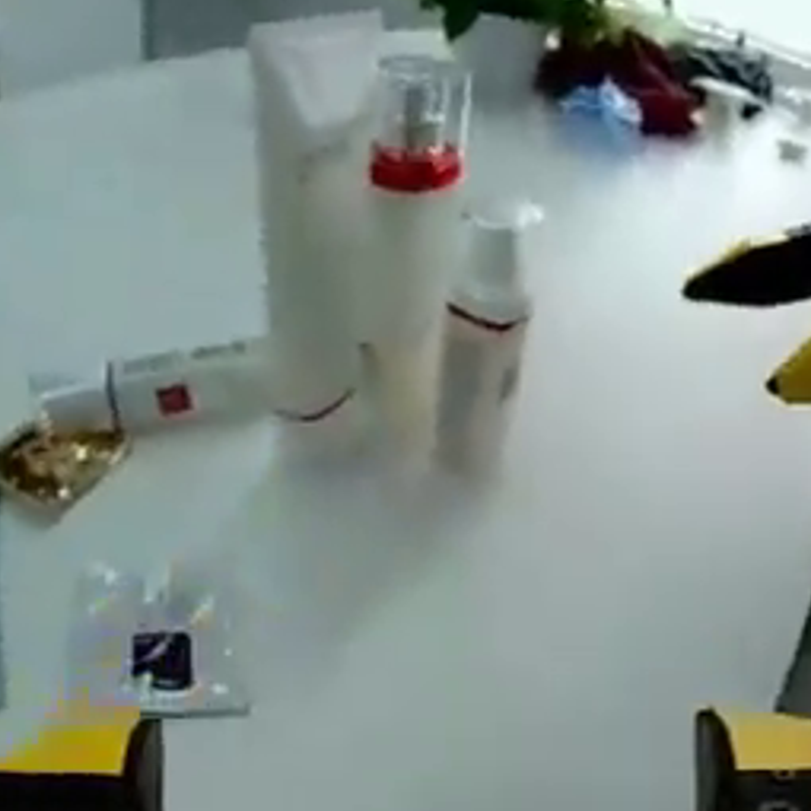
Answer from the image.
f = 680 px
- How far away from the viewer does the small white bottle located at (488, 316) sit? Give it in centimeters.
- 24.8 centimeters
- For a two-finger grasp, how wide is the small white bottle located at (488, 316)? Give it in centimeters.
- 3.1 centimeters
